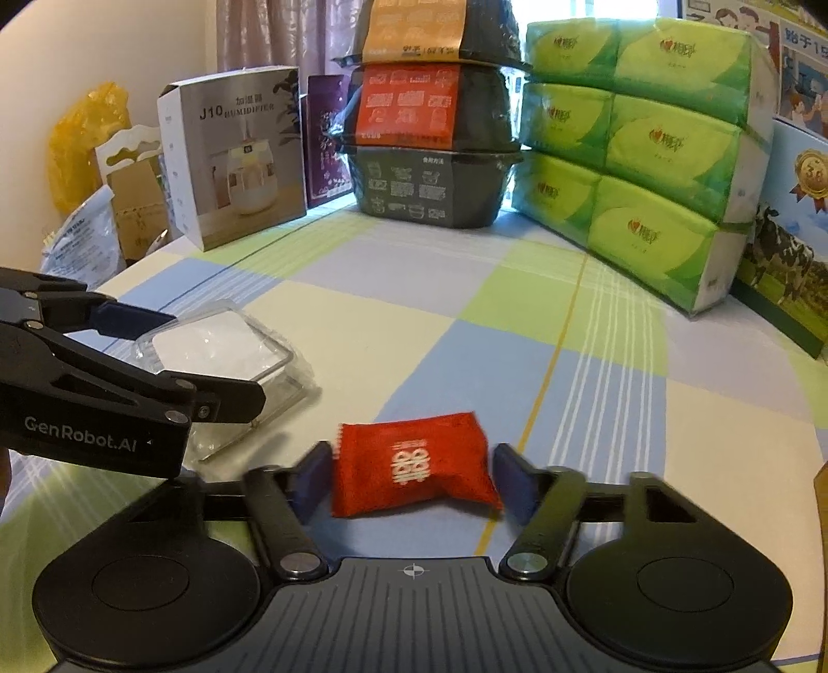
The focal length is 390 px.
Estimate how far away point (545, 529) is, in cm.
6.8
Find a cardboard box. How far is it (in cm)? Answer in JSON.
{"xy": [231, 129], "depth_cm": 30.4}
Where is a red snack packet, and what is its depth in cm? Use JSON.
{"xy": [386, 466], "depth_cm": 14.6}
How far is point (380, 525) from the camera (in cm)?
14.3
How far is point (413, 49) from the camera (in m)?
0.279
